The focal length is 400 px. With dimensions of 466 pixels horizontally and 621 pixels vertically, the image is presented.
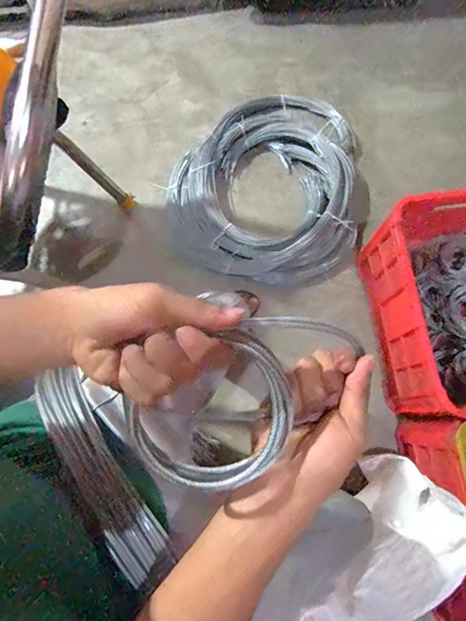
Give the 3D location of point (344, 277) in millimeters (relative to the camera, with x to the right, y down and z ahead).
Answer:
(344, -102, 1222)

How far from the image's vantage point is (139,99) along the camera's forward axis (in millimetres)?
1464

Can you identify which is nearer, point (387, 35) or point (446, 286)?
point (446, 286)

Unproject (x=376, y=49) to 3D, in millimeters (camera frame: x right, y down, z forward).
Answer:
(561, -1020, 1545)

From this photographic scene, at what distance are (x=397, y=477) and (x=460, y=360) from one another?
0.359 m

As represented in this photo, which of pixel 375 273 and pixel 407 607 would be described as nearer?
pixel 407 607

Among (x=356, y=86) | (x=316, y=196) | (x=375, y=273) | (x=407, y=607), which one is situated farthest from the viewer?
(x=356, y=86)

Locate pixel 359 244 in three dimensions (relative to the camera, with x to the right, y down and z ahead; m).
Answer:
(0.416, -0.219, 1.301)

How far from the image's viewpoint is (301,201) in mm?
1297

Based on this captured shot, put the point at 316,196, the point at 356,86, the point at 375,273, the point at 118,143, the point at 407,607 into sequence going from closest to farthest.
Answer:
1. the point at 407,607
2. the point at 375,273
3. the point at 316,196
4. the point at 118,143
5. the point at 356,86

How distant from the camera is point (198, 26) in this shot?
4.921 feet

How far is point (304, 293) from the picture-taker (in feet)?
4.040

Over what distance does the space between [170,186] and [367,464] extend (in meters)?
1.013

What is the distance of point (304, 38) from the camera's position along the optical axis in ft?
5.016

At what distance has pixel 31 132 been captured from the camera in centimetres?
49.6

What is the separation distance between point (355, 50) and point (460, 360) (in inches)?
49.56

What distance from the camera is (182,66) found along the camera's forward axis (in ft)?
4.847

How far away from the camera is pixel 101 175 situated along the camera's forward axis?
50.22 inches

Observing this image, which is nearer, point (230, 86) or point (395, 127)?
point (230, 86)

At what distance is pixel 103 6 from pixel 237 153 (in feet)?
2.620

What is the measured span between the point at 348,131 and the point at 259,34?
0.556 m

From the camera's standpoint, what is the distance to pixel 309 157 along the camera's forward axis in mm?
1311

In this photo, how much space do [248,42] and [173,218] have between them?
0.806m
